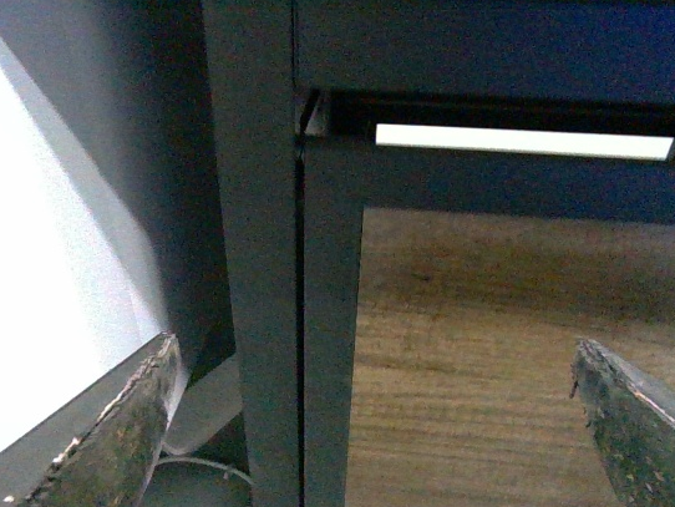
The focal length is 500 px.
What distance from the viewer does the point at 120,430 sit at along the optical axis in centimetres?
7.7

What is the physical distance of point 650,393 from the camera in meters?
0.081

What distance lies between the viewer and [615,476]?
8.7 cm

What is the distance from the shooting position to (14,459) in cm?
6.5

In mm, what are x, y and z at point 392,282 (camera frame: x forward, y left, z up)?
(252, -28, -14)

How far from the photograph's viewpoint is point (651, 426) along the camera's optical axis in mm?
79

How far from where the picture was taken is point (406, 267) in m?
0.245

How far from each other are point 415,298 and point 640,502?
0.584 ft

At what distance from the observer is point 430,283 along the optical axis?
251 mm

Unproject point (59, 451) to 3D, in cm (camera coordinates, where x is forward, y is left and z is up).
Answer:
(6.6, 3.7, -2.7)

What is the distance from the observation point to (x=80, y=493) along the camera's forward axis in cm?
6.8

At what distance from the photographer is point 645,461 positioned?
3.16 inches

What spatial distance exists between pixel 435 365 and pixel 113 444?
0.763 feet

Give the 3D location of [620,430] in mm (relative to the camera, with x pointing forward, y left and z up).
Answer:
(86, -49, -31)
